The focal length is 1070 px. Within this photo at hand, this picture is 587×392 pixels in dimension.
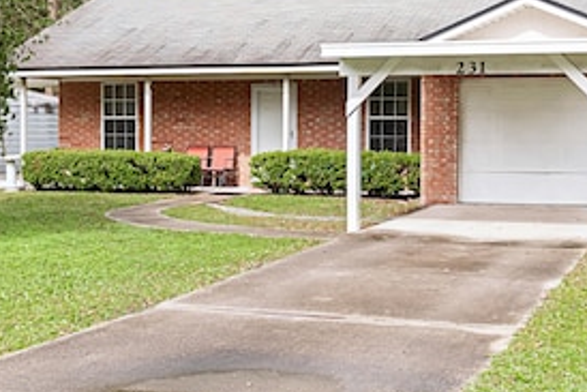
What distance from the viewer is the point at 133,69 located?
2128 cm

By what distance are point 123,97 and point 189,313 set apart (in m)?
14.9

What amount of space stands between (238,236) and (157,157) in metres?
7.85

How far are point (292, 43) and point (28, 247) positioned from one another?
31.7ft

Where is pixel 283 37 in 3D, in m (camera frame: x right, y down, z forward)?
(-0.20, -3.23, 21.66)

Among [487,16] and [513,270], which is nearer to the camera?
[513,270]

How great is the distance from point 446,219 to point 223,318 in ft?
25.1

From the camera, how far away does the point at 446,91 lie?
59.2ft

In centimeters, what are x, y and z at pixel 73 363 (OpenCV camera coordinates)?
(-145, 110, 700)

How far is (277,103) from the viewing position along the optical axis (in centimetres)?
2185

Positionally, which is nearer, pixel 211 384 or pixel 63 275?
pixel 211 384

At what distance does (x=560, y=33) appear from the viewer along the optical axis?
632 inches

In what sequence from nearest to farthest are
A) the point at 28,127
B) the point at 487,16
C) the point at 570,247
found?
the point at 570,247 < the point at 487,16 < the point at 28,127

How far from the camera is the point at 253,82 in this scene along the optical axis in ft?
71.9

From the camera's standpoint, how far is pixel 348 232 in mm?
14197

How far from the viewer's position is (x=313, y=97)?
21580 millimetres

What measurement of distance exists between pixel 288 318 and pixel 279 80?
1347 cm

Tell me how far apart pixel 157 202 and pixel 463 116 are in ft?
18.5

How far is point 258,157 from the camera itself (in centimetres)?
2042

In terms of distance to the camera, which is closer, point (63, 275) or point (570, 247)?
point (63, 275)

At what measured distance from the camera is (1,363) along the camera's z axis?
23.0 ft

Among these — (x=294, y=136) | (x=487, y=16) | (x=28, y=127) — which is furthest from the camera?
(x=28, y=127)

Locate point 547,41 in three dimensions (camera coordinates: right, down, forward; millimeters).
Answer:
(3045, -1860, 12980)
